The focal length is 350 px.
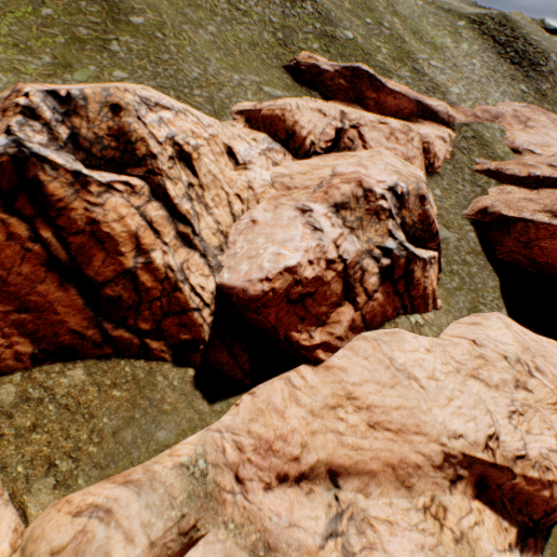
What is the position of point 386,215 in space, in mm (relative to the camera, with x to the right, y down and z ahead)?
(6014, -3496, 18943)

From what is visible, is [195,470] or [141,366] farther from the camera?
[141,366]

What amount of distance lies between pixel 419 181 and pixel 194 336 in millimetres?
15718

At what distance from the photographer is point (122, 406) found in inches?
577

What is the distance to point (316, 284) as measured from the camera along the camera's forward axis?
17.0m

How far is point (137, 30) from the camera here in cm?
2781

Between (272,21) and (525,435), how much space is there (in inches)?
1647

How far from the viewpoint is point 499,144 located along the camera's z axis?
35993mm

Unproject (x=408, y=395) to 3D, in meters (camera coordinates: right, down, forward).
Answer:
(6.22, 5.58, 16.31)

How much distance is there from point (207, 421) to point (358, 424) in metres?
6.74

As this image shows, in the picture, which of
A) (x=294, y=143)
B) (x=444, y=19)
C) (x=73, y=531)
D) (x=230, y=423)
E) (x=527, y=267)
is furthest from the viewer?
(x=444, y=19)

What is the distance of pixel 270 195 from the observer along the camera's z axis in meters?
21.7

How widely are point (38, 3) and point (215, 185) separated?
22.3 meters

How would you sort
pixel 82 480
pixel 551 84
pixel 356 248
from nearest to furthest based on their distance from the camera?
1. pixel 82 480
2. pixel 356 248
3. pixel 551 84

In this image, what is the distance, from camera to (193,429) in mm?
15086

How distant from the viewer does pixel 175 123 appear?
57.0ft

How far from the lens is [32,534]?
11.7m

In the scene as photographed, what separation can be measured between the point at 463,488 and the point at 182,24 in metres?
38.5

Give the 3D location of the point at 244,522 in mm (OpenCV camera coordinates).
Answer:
(-1306, 9491, 13455)

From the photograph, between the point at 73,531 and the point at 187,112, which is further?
the point at 187,112

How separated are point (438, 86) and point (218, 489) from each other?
45.1 metres

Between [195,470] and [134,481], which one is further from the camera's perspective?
[195,470]

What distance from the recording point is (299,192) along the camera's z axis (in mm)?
21222
